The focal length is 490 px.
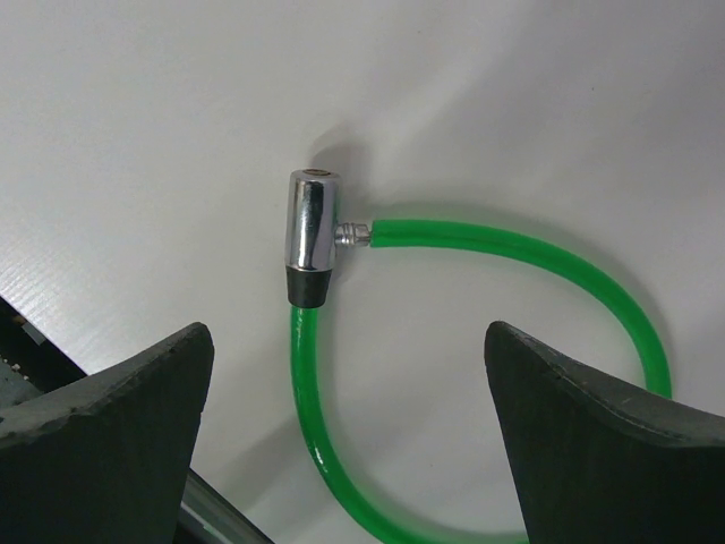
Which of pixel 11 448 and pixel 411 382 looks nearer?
pixel 11 448

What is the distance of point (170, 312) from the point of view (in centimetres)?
22.9

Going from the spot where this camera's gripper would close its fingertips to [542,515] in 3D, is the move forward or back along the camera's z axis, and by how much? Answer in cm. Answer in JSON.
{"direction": "back", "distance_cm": 4.2}

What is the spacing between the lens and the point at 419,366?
24.8 cm

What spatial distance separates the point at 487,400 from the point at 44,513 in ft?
0.73

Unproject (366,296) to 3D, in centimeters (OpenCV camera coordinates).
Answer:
(0.2, 1.2, 23.3)

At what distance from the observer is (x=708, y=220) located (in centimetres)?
23.3

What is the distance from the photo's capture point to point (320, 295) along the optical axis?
8.39 inches

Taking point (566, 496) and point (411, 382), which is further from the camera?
point (411, 382)

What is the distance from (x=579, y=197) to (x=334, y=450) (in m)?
0.18

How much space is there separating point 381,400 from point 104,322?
0.14 m

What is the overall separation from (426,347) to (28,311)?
192 millimetres

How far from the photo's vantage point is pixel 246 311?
0.23 metres

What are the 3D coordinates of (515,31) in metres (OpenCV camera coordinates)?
(0.063, -0.098, 0.200)

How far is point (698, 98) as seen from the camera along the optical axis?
8.44 inches

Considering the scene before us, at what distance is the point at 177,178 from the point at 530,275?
16.9cm

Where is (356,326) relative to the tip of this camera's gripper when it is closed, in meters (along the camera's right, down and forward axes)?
(0.002, 0.009, 0.089)

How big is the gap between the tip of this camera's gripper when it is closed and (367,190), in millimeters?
87

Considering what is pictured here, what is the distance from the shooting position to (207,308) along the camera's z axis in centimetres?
23.0

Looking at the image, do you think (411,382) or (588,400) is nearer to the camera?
(588,400)

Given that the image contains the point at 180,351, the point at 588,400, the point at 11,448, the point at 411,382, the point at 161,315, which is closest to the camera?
the point at 11,448

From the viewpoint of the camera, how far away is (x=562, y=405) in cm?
9.4

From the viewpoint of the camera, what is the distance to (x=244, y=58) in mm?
195

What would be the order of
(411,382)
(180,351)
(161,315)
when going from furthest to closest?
(411,382), (161,315), (180,351)

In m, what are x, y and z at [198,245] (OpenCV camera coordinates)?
(-0.075, -0.012, 0.219)

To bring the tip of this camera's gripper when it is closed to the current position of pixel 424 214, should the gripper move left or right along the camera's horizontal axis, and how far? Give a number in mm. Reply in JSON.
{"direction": "right", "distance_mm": 33}

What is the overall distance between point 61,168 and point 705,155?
285mm
